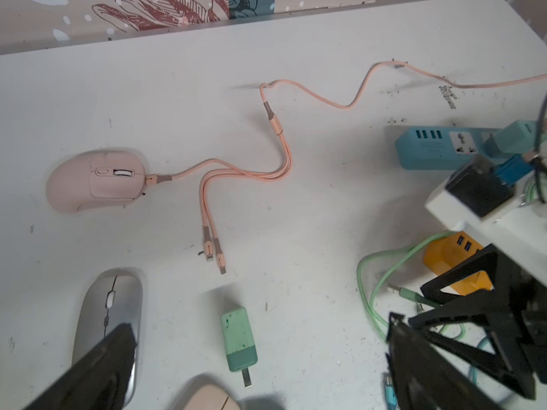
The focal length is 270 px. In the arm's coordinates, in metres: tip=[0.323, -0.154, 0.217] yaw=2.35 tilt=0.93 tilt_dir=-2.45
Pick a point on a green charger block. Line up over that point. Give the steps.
Green charger block: at (236, 324)
Spot straight below the gripper: (239, 328)
Error right in the image: about -0.003 m
Error up in the image: about 0.003 m
Image right, in the arm's axes = (cos(yaw), sin(yaw)) = (cos(2.35), sin(2.35)) = (-0.703, 0.711)
Image up, in the arm's axes = (-sin(yaw), cos(yaw)) = (-0.711, -0.703)
Move = error right * image right + error up * image up = -0.003 * (-0.703, 0.711) + 0.003 * (-0.711, -0.703) = (0.000, -0.004) m
Goal = tip + move = (0.323, -0.154) + (0.000, -0.004) = (0.323, -0.158) m
Length of the move = sqrt(0.000^2 + (-0.004)^2) = 0.004 m
Lined up already (within 0.02 m)? 0.004 < 0.02, so yes
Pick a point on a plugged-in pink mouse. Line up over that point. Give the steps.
Plugged-in pink mouse: at (102, 179)
Spot straight below the gripper: (239, 328)
Error right in the image: about -0.155 m
Error up in the image: about 0.138 m
Image right, in the arm's axes = (cos(yaw), sin(yaw)) = (cos(2.35), sin(2.35)) = (-0.703, 0.711)
Image up, in the arm's axes = (-sin(yaw), cos(yaw)) = (-0.711, -0.703)
Move = error right * image right + error up * image up = -0.155 * (-0.703, 0.711) + 0.138 * (-0.711, -0.703) = (0.011, -0.207) m
Goal = tip + move = (0.323, -0.154) + (0.011, -0.207) = (0.334, -0.361) m
Length of the move = sqrt(0.011^2 + (-0.207)^2) = 0.207 m
Lined up already (within 0.02 m)? 0.207 >= 0.02, so no
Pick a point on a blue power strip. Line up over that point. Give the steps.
Blue power strip: at (429, 148)
Spot straight below the gripper: (239, 328)
Error right in the image: about 0.251 m
Error up in the image: about 0.202 m
Image right, in the arm's axes = (cos(yaw), sin(yaw)) = (cos(2.35), sin(2.35)) = (-0.703, 0.711)
Image up, in the arm's axes = (-sin(yaw), cos(yaw)) = (-0.711, -0.703)
Move = error right * image right + error up * image up = 0.251 * (-0.703, 0.711) + 0.202 * (-0.711, -0.703) = (-0.320, 0.036) m
Goal = tip + move = (0.323, -0.154) + (-0.320, 0.036) = (0.003, -0.118) m
Length of the move = sqrt((-0.320)^2 + 0.036^2) = 0.322 m
Lined up already (within 0.02 m)? 0.322 >= 0.02, so no
